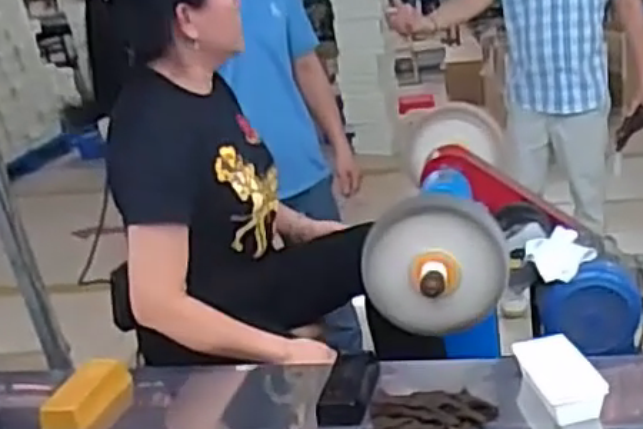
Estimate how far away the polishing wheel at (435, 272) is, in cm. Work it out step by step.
Edges: (361, 264), (508, 264)
True span ≈ 26.1 cm
Apparent span = 508 - 361 = 147 px
Focal length ≈ 850 px
Depth = focal length * true span / apparent span = 850 * 26.1 / 147 = 150.9 cm
